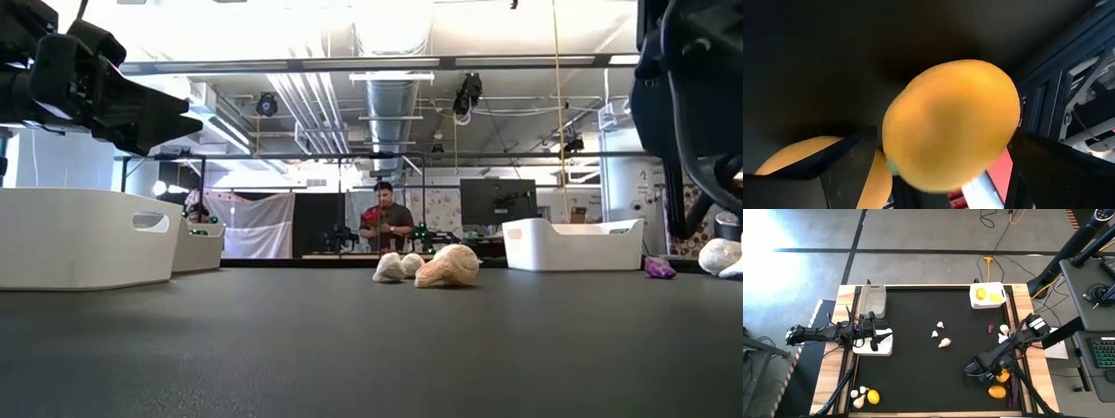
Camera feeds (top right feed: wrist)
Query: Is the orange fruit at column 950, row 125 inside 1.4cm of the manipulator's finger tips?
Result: no
